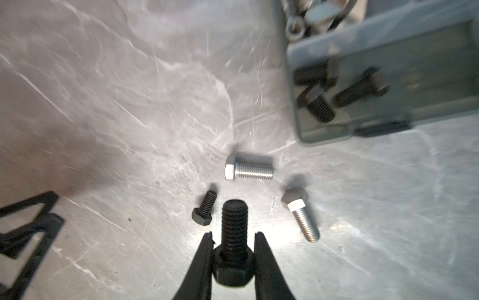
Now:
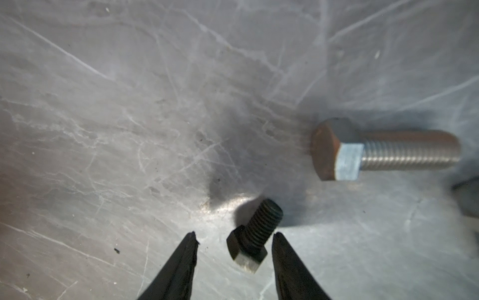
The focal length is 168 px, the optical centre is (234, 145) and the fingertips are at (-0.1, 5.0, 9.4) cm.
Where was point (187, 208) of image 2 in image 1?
[172, 194]
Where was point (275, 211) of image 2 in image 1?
[213, 195]
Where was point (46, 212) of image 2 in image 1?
[95, 192]
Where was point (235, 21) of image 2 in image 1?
[200, 114]
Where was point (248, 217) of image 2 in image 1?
[201, 201]
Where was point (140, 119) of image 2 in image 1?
[157, 147]
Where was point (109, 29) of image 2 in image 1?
[152, 109]
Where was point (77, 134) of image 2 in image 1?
[126, 150]
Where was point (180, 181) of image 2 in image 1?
[171, 179]
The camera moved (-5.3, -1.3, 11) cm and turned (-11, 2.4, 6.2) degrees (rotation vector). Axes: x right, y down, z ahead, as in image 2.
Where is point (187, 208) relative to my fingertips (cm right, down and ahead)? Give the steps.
Same point in image 1: (172, 194)
Lens distortion: small
With the camera's turn undone = (172, 194) rotated by (11, -2.4, -6.2) degrees = (170, 168)
Parallax in y = 168 - 208 = -40 px
Pixels from centre = 168 - 145 = 23 px
Depth = (focal length * move down - pixels from centre * move ahead) / parallax = (168 * (-1.3) - 23 * 11) / (-40) = (-218.4 - 253) / (-40) = -471.4 / (-40) = 11.8 cm
Right of the camera ≈ -3.3 cm
Down from the camera ≈ 4.1 cm
Offset = (right, down, depth) - fingertips = (-3.3, 4.1, 11.8) - (-0.1, 5.0, 9.4) = (-3.2, -0.9, 2.4) cm
If I closed now, would that point be between the fingertips? no
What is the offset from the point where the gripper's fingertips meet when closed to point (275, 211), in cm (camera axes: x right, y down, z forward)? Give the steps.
Same point in image 1: (213, 195)
Lens distortion: small
With the camera's turn undone = (213, 195) rotated by (11, -2.4, -6.2) degrees = (210, 164)
Parallax in x = 210 - 275 = -65 px
Pixels from centre = 210 - 234 = -24 px
Depth = (focal length * move right - pixels from centre * move ahead) / parallax = (168 * (-5.3) - (-24) * 11) / (-65) = (-890.4 - (-264)) / (-65) = -626.4 / (-65) = 9.6 cm
Right of the camera ≈ 2.3 cm
Down from the camera ≈ 3.6 cm
Offset = (right, down, depth) - fingertips = (2.3, 3.6, 9.6) - (-0.1, 5.0, 9.4) = (2.4, -1.4, 0.2) cm
If I closed now, would that point be between the fingertips? maybe
